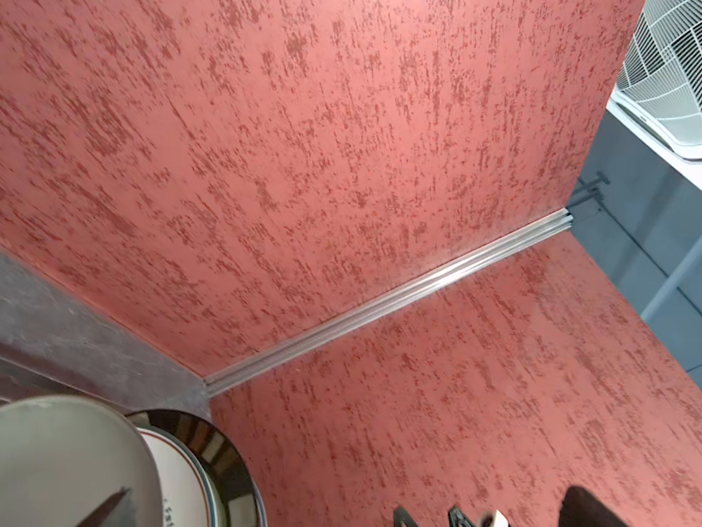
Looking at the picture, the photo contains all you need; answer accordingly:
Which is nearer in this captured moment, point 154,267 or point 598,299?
point 154,267

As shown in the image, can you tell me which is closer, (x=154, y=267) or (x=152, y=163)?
(x=152, y=163)

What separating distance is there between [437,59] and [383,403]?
0.653m

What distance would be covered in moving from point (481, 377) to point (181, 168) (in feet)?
2.319

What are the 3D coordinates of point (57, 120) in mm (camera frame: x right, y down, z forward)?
(-323, -147, 470)

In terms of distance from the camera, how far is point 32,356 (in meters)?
0.516

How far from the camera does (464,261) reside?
1027 mm

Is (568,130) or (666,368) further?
(666,368)

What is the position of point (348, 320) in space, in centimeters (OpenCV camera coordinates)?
(-0.6, 12.8, 102.5)

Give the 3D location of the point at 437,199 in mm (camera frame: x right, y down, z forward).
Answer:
(165, -112, 814)

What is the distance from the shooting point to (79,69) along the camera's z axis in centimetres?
44.1

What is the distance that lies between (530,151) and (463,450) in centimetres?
56.0

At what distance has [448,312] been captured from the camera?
1.005 meters

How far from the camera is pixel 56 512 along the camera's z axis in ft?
0.972

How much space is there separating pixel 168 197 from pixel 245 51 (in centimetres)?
22.3

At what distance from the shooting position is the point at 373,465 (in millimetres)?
879

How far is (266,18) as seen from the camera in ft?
1.529

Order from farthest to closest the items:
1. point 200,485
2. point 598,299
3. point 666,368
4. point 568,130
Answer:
point 598,299, point 666,368, point 568,130, point 200,485

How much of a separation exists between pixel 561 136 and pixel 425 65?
0.368m

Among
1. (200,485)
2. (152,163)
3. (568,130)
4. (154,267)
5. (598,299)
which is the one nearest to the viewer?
(200,485)

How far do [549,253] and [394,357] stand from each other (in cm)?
43.9

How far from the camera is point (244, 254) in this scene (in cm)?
73.7

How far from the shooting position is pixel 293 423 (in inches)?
37.65
